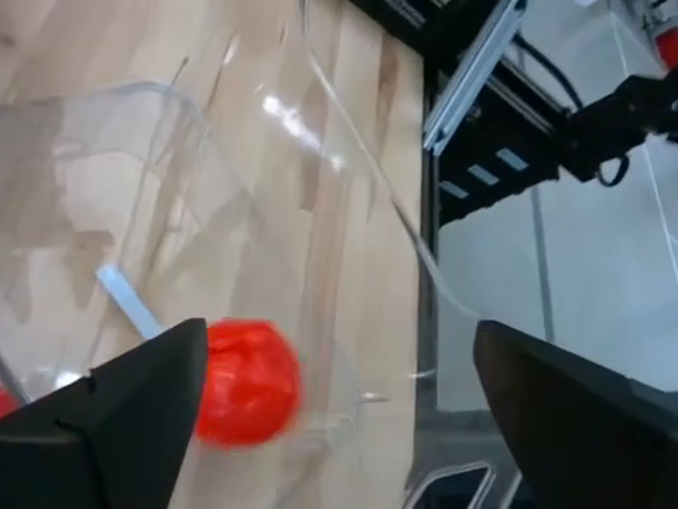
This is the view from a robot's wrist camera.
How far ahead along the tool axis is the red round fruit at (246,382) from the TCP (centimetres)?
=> 5.8
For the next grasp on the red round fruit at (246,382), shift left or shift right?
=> left
